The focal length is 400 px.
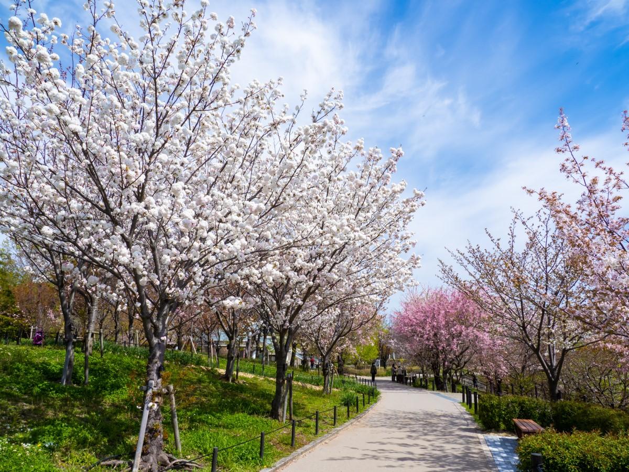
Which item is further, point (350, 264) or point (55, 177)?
point (350, 264)

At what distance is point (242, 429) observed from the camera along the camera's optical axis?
9.87 metres

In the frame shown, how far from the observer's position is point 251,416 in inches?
447

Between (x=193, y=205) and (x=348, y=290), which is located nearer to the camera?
(x=193, y=205)

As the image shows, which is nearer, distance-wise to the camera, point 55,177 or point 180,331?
point 55,177

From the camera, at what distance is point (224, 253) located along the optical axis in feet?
23.2

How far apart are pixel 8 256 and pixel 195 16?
3230 cm

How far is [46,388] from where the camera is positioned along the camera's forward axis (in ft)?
29.7

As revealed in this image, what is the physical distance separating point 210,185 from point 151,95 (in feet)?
6.11

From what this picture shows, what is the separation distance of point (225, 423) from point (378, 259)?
245 inches

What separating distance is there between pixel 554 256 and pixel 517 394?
868 centimetres

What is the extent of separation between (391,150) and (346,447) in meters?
7.81

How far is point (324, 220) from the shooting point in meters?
9.32

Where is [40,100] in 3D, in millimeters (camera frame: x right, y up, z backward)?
(-4161, 2055, -6078)

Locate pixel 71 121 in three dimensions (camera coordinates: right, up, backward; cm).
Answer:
(-332, 156, -547)

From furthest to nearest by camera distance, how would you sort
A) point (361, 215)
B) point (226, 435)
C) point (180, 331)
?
point (180, 331)
point (361, 215)
point (226, 435)

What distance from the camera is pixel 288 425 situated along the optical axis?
1080 centimetres

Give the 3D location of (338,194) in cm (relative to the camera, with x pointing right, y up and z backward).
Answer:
(67, 113, -1098)

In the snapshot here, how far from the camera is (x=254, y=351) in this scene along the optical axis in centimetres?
5322

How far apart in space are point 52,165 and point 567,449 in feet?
35.4

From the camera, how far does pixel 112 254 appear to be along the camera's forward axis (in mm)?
6520

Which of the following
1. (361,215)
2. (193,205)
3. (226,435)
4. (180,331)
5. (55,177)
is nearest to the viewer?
(55,177)

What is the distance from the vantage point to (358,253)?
37.4 feet
